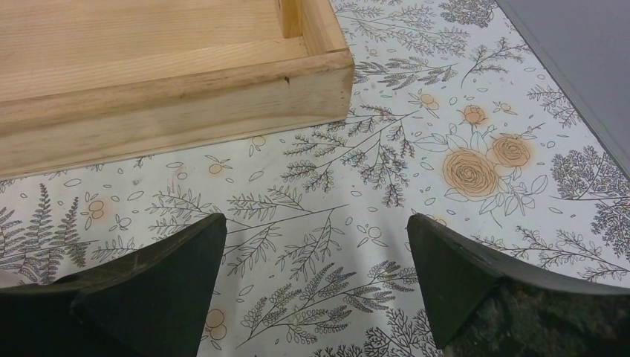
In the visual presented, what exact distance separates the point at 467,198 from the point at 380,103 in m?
0.099

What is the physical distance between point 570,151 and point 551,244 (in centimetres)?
8.3

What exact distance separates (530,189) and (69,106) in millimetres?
296

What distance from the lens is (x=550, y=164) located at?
23.3cm

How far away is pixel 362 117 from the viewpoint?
0.248 m

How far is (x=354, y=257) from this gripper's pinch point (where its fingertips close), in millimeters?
58

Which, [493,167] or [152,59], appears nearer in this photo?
[493,167]

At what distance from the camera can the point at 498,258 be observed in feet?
0.302

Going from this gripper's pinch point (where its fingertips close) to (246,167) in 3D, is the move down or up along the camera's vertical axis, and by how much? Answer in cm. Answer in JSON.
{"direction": "up", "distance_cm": 2.8}

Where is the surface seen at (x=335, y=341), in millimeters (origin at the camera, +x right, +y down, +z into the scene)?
(9, 86, 173)

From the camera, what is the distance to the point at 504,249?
201 millimetres

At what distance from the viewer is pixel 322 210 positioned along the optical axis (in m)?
0.210

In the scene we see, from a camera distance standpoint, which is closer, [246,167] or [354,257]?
[354,257]

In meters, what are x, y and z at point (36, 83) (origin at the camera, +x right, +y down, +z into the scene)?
(-0.220, -0.077, 0.248)

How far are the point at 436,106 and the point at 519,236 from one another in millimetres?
114

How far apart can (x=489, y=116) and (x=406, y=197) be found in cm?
10.5

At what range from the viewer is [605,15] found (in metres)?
0.296

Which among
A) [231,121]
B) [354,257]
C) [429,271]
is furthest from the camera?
[231,121]

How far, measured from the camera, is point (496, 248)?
0.201m

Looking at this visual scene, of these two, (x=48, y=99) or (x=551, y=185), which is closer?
(x=48, y=99)

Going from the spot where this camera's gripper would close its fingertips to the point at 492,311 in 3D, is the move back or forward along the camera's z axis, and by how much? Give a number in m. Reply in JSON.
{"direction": "back", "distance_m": 0.071}

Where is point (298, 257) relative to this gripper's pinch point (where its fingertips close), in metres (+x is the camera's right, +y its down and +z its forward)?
(-0.011, 0.027, 0.045)

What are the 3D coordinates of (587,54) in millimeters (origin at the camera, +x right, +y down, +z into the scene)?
(254, -120, 300)

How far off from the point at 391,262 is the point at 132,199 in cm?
17.0

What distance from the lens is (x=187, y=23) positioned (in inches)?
11.37

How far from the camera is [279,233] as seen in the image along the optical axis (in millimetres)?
201

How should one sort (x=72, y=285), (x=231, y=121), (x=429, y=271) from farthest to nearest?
(x=231, y=121)
(x=429, y=271)
(x=72, y=285)
